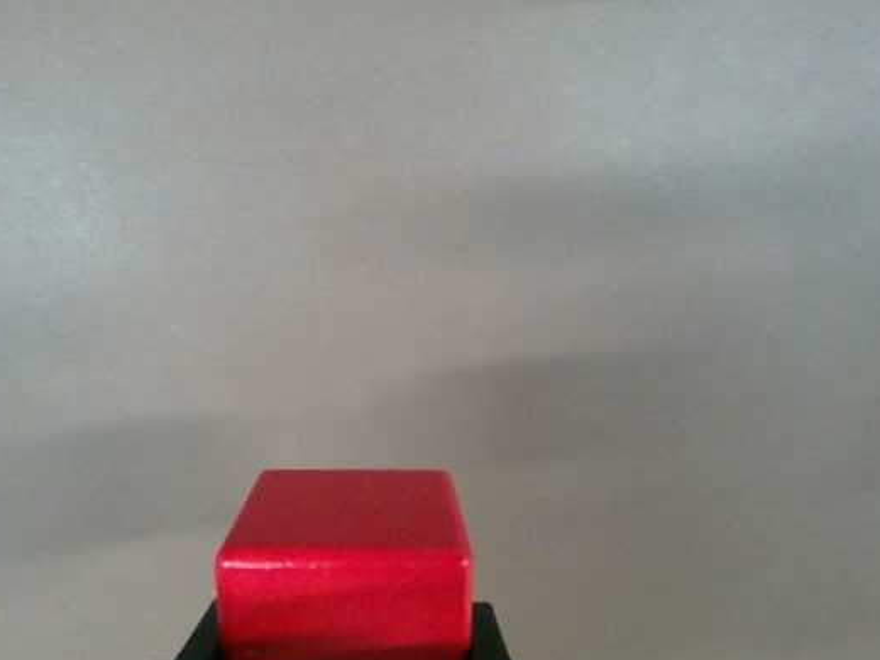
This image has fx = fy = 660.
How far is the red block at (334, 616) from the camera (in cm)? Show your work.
Actual span ≈ 5.0 cm
Opposite edges: (219, 616), (469, 616)
Span in pixels = 469 - 219 = 250 px
Depth = focal length · actual span / span in pixels = 660 · 5.0 / 250 = 13.2 cm
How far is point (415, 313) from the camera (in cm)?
30.4
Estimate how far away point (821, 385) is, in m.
0.325
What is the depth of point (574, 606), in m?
0.357
